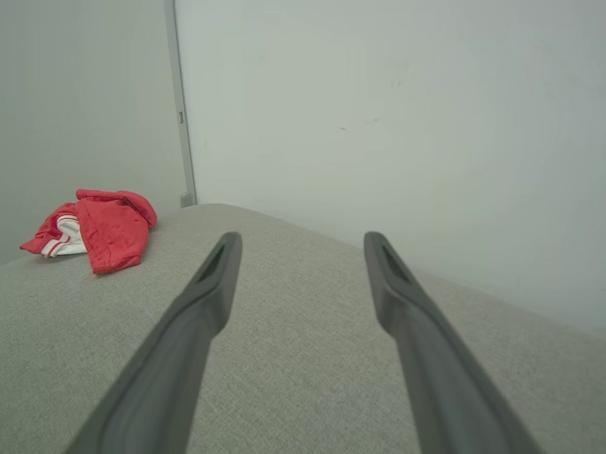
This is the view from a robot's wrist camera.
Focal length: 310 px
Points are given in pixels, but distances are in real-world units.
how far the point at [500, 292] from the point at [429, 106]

Around 35 centimetres, point to point.

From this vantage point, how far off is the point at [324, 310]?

33 centimetres.

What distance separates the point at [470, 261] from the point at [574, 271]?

Roughly 15 centimetres.

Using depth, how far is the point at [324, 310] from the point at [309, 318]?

2 centimetres or so.

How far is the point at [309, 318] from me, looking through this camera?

About 32 centimetres from the camera.

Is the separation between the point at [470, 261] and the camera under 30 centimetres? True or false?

false

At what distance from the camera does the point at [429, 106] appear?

Roughly 53 centimetres.

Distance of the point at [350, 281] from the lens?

Looks like 39 centimetres.

